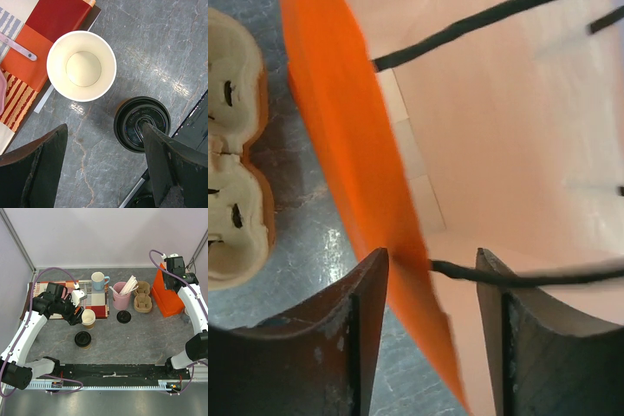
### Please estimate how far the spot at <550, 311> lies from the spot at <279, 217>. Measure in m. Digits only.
0.323

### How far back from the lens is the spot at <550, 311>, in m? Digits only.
0.079

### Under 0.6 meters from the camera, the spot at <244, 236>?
Yes.

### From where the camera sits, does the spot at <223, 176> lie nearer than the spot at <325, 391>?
No.

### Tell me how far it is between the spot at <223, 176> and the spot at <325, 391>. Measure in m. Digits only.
0.263

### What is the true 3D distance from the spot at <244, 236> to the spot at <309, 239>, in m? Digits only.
0.069

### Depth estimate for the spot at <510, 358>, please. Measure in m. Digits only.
0.086

